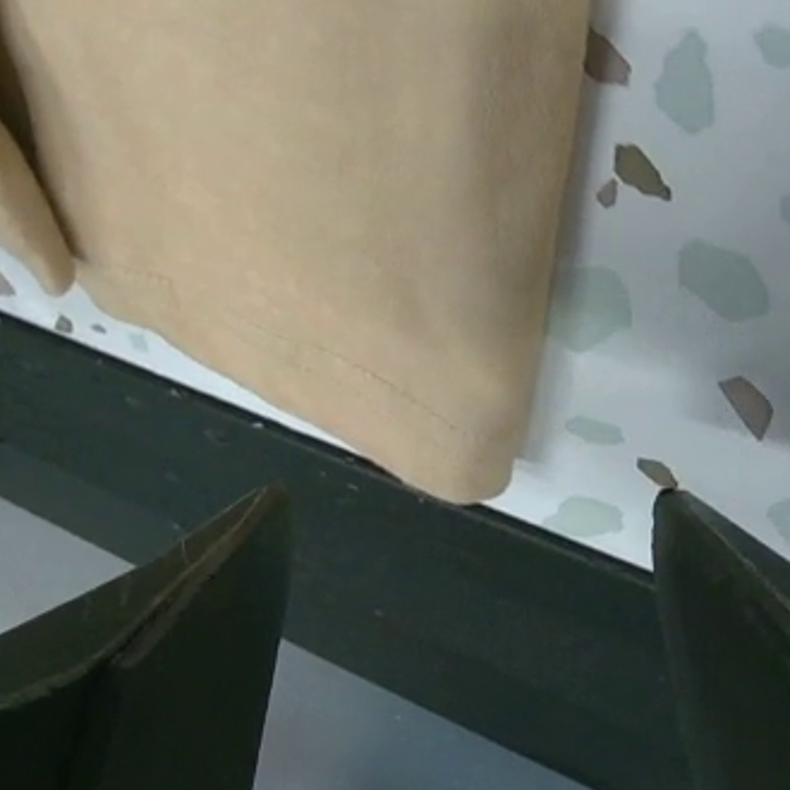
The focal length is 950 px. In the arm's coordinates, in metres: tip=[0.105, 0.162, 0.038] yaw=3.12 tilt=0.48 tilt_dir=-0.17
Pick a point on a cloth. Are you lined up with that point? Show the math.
Cloth: pixel (293, 17)
Where the gripper would land: (557, 365)
Offset right in the picture ≈ -0.047 m
Offset up in the picture ≈ 0.055 m
Picture right, in the arm's axes = (cos(yaw), sin(yaw)) = (cos(3.12), sin(3.12)) = (-1.000, 0.022)
Picture up, in the arm's axes = (-sin(yaw), cos(yaw)) = (-0.022, -1.000)
Move = offset right * picture right + offset up * picture up = -0.047 * (-1.000, 0.022) + 0.055 * (-0.022, -1.000) = (0.046, -0.056) m
New position = tip + move = (0.105, 0.162) + (0.046, -0.056) = (0.151, 0.106) m
Distance to move = sqrt(0.046^2 + (-0.056)^2) = 0.072 m
Lined up (within 0.02 m)? 0.072 >= 0.02, so no
